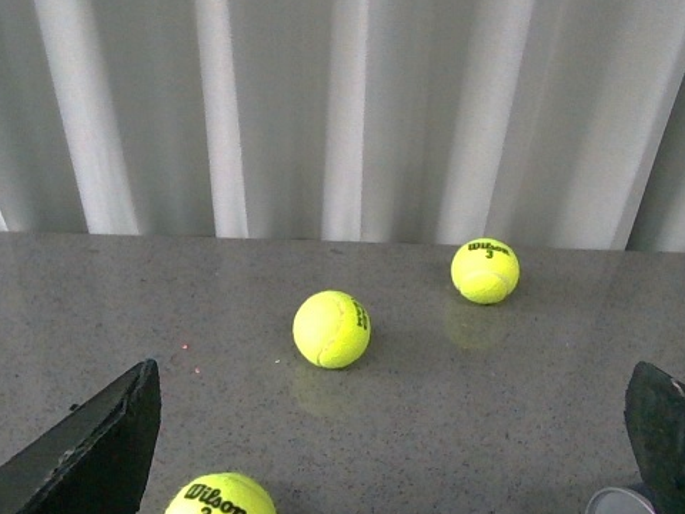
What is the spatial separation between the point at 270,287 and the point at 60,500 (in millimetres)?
547

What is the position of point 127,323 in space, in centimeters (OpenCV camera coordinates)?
(-20.8, 6.4, 54.6)

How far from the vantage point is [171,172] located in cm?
69.6

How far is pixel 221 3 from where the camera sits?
56.2 centimetres

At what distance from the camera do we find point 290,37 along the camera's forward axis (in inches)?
23.76

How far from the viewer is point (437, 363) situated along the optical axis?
52.4 cm

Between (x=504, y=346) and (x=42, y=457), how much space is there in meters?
0.521

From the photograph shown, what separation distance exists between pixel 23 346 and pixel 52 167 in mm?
266

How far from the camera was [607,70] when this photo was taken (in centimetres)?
62.0

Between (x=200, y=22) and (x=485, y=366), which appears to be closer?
(x=485, y=366)

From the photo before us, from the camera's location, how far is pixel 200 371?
0.495 metres

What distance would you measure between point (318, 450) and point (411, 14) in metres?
0.434

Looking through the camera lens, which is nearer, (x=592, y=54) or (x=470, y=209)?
(x=592, y=54)

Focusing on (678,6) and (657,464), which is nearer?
(657,464)

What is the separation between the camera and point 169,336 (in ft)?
1.747

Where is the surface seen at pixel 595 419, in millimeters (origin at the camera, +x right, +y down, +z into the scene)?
(212, 136, 475)

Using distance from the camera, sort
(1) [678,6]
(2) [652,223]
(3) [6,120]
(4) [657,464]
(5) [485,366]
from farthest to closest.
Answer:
(2) [652,223]
(3) [6,120]
(1) [678,6]
(5) [485,366]
(4) [657,464]

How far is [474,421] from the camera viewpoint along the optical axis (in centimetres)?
46.3

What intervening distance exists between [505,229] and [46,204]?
0.584m

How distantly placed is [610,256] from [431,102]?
308mm

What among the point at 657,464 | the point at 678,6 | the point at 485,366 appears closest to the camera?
the point at 657,464

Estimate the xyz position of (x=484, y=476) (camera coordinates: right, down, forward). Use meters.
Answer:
(0.105, 0.161, 0.417)

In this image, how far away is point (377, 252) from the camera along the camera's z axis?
69.8 cm
